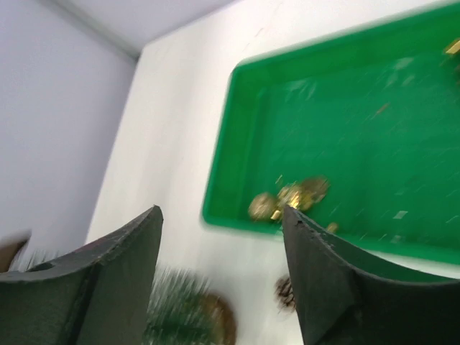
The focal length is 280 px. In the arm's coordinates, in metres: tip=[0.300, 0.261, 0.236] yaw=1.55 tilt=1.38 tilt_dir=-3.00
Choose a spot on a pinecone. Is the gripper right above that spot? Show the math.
Pinecone: at (284, 294)
Spot straight below the gripper: (347, 263)
Gap right in the picture ~ -0.067 m
Gap up in the picture ~ -0.030 m
Picture right, in the arm's axes = (cos(yaw), sin(yaw)) = (cos(1.55), sin(1.55)) = (0.021, 1.000)
Picture up, in the arm's axes = (-sin(yaw), cos(yaw)) = (-1.000, 0.021)
Move = gap right * picture right + gap up * picture up = -0.067 * (0.021, 1.000) + (-0.030) * (-1.000, 0.021) = (0.029, -0.068) m
Goal = tip + move = (0.300, 0.261) + (0.029, -0.068) = (0.329, 0.193) m
Length of the move = sqrt(0.029**2 + (-0.068)**2) = 0.074 m
Lined up (within 0.02 m)? 0.074 >= 0.02, so no
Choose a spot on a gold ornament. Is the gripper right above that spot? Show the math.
Gold ornament: at (264, 205)
Spot straight below the gripper: (347, 263)
Gap right in the picture ~ -0.082 m
Gap up in the picture ~ 0.075 m
Picture right, in the arm's axes = (cos(yaw), sin(yaw)) = (cos(1.55), sin(1.55)) = (0.021, 1.000)
Picture up, in the arm's axes = (-sin(yaw), cos(yaw)) = (-1.000, 0.021)
Move = gap right * picture right + gap up * picture up = -0.082 * (0.021, 1.000) + 0.075 * (-1.000, 0.021) = (-0.077, -0.080) m
Goal = tip + move = (0.300, 0.261) + (-0.077, -0.080) = (0.223, 0.181) m
Length of the move = sqrt((-0.077)**2 + (-0.080)**2) = 0.111 m
Lined up (within 0.02 m)? 0.111 >= 0.02, so no
